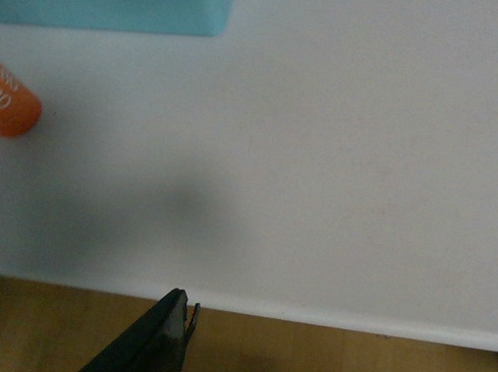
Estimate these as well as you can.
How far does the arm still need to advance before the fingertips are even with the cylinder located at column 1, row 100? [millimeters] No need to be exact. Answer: 220 millimeters
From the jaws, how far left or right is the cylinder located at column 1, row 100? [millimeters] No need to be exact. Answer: Left by 233 millimeters
